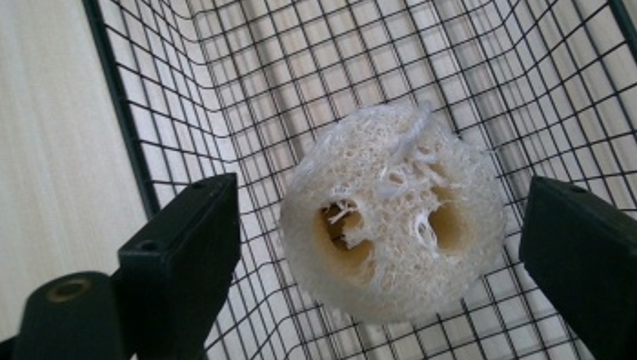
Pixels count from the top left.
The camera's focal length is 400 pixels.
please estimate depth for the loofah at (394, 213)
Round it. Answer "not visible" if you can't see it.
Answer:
11 centimeters
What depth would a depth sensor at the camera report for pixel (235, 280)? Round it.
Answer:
20 centimeters
